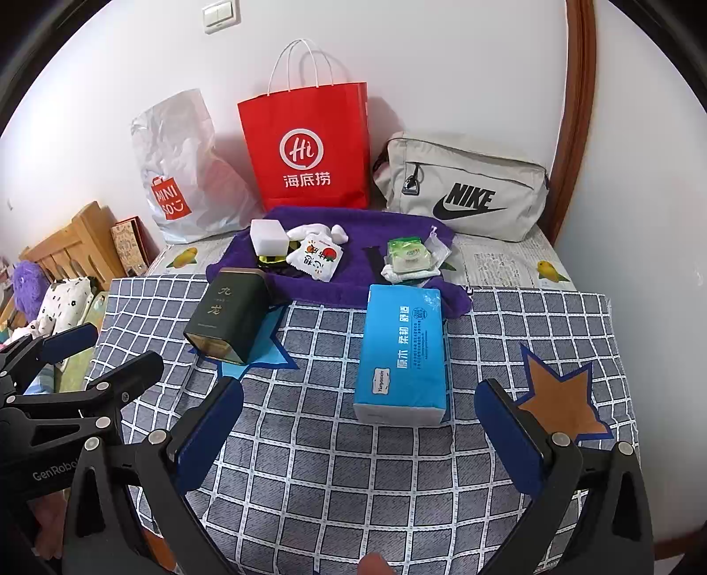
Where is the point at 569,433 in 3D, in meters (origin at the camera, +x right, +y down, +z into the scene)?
(0.254, 0.160, 0.226)

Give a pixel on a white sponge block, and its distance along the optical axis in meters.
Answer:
(268, 236), 0.398 meters

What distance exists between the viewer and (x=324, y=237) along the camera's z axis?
1.378 feet

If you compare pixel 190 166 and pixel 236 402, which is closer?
pixel 236 402

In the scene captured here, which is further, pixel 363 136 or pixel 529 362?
pixel 363 136

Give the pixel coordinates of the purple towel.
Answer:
(353, 283)

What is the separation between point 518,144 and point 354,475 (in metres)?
0.725

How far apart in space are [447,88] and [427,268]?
16.67 inches

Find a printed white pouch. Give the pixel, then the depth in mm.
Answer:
(316, 259), 408 mm

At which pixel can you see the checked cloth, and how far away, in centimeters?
(335, 464), 24.4 centimeters

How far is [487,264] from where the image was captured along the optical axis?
17.29 inches

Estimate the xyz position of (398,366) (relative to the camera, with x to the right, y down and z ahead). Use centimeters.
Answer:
(3.8, 6.3, 25.6)

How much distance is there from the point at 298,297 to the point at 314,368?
0.369ft

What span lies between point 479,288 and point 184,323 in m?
0.468

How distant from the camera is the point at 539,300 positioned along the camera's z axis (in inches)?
14.07

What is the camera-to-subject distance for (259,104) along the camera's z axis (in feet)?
1.227

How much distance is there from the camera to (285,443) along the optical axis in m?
0.258

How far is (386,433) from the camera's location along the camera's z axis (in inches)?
10.35

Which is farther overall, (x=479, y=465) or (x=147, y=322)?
(x=147, y=322)

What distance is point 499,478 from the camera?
0.681 feet

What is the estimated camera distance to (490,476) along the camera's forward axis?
0.691ft
